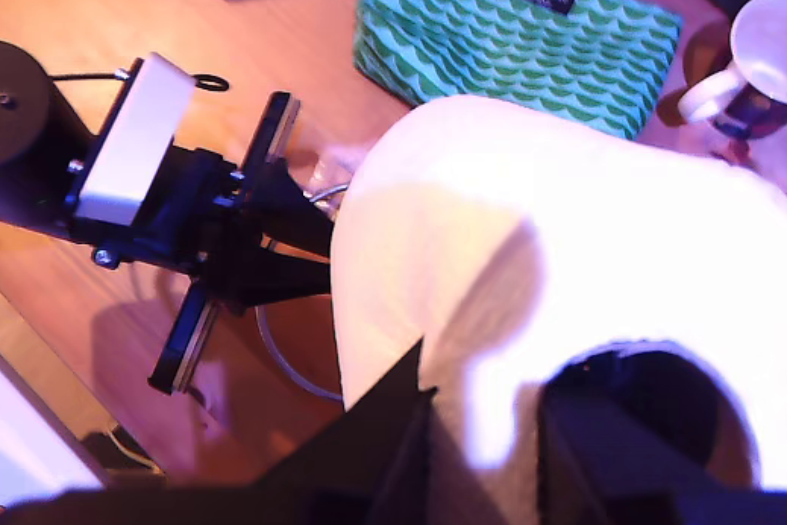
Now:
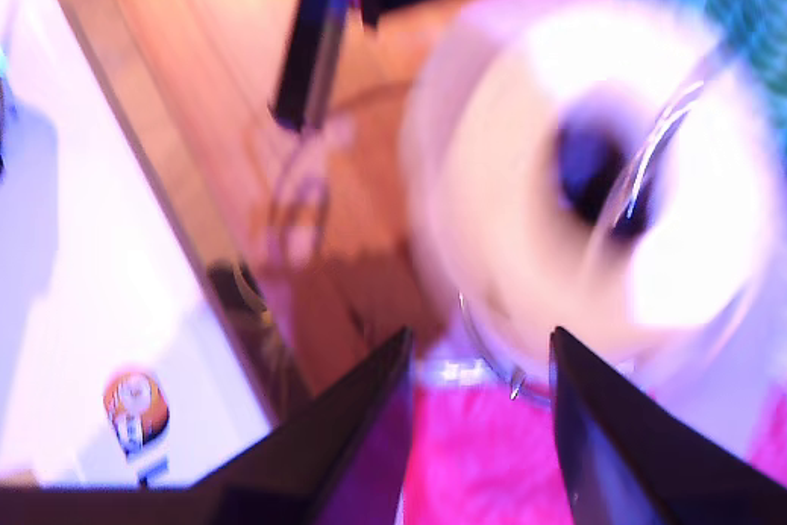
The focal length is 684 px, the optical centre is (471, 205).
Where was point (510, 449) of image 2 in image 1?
hidden
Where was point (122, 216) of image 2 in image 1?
out of view
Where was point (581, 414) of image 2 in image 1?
on the gripper
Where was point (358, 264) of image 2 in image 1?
hidden
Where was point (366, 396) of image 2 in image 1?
on the gripper
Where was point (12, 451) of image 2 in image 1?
out of view
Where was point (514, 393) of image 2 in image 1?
hidden
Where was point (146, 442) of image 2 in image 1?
out of view
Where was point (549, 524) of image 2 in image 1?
hidden
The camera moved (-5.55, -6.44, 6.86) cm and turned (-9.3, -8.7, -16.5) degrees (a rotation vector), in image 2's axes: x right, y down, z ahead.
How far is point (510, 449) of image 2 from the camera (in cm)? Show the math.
In image 1: hidden, so can't triangulate
Estimated depth ~ 39.9 cm
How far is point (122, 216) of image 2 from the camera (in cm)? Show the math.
In image 1: out of view, so can't triangulate
Estimated depth ~ 43.0 cm
